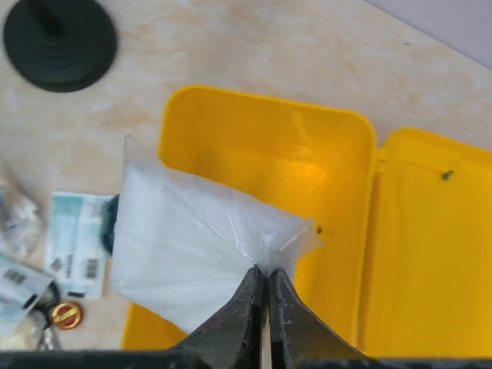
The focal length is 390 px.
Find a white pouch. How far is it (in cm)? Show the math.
Pixel: (199, 231)
Endpoints: (165, 318), (225, 185)
Span in pixels = √((225 - 165)² + (318 - 185)²) = 146 px
Actual span ≈ 6.5 cm
Depth = focal length · actual span / span in pixels = 390 · 6.5 / 146 = 17.4 cm
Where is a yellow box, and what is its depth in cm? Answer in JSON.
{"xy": [415, 281], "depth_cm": 32.5}
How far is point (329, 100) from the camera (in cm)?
42.6
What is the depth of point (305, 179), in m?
0.408
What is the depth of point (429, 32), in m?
0.446
